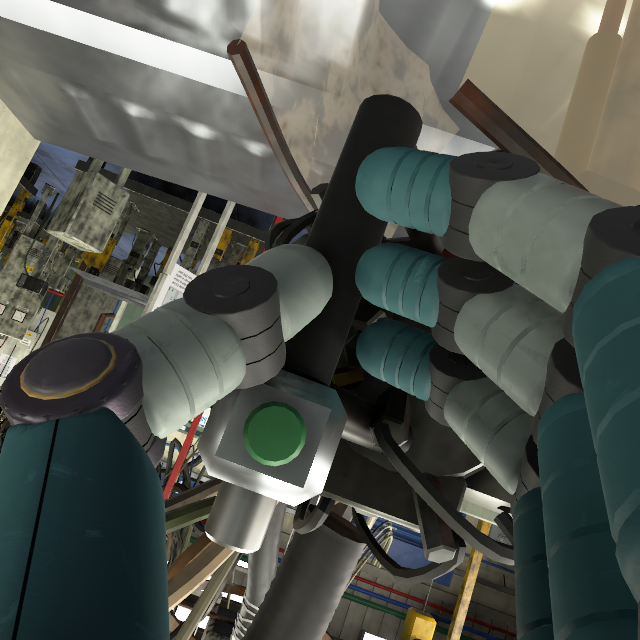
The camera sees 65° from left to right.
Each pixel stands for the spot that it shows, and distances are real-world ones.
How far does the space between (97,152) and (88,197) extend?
1262 mm

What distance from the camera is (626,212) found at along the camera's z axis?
0.377 feet

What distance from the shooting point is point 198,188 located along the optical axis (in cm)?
125.3

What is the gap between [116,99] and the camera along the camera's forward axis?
948mm

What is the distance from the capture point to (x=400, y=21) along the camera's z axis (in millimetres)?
591

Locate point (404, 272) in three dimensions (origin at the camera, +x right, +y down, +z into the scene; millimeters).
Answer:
(30, -17, 180)

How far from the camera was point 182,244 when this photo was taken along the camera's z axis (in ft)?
9.175

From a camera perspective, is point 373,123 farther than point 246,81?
No

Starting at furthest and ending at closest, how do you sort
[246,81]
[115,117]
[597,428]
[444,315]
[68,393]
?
1. [115,117]
2. [246,81]
3. [444,315]
4. [68,393]
5. [597,428]

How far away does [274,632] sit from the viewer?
374 mm

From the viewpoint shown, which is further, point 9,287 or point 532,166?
point 9,287

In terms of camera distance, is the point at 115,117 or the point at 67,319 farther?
the point at 67,319

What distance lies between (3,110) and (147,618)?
1.817 metres

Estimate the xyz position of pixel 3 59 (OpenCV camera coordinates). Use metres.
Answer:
(-0.582, -0.479, 0.926)

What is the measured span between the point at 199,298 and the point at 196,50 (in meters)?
0.718

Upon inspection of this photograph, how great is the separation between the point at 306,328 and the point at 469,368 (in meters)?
0.065

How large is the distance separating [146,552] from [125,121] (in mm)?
1078

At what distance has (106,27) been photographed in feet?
2.436

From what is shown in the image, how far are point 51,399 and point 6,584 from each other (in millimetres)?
47

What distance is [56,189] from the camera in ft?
15.630

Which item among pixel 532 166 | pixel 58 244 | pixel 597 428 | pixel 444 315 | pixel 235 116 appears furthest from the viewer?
pixel 58 244

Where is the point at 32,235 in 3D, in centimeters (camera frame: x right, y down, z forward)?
(-352.8, -103.7, 618.4)

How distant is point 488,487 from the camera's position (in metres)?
0.303
